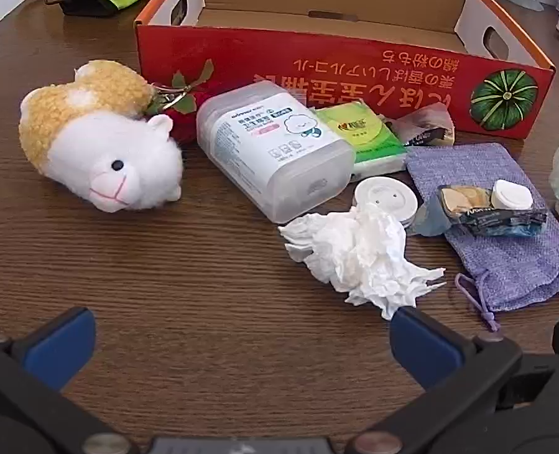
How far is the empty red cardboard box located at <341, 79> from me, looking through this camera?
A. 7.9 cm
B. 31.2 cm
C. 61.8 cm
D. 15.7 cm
B

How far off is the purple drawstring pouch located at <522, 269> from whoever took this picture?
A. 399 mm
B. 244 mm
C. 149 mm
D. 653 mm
B

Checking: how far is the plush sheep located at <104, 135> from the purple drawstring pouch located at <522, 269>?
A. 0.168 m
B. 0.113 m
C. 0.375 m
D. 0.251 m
D

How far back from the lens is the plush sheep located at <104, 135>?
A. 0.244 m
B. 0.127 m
A

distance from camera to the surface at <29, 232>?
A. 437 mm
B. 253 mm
B

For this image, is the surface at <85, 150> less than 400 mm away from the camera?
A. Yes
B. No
A

